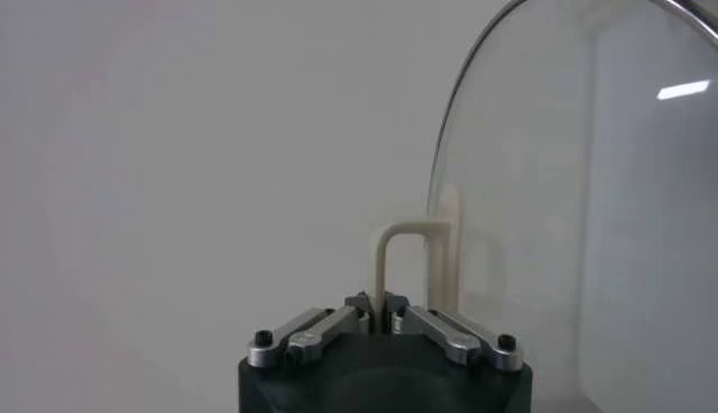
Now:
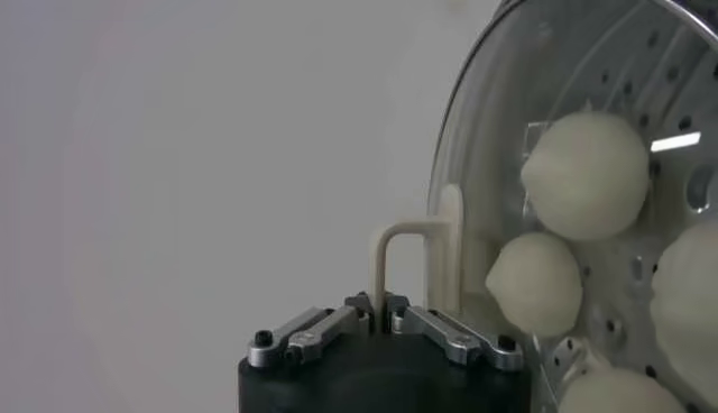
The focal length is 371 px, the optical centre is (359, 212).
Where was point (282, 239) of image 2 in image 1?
out of view
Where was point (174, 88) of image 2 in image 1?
out of view
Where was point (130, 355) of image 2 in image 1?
[192, 109]
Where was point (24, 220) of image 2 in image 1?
out of view
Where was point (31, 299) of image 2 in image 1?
[105, 60]
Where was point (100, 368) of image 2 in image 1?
[166, 123]
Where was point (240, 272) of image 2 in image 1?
[291, 28]
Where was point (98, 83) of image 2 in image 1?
out of view
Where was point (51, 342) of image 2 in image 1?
[123, 100]
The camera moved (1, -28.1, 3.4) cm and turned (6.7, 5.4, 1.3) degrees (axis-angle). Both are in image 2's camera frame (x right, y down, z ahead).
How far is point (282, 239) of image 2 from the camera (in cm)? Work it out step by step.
Match in image 1: out of view, so can't triangulate
Depth by eye ≈ 51.6 cm
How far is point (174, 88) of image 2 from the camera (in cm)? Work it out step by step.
Match in image 1: out of view, so can't triangulate
Depth by eye ≈ 52.1 cm
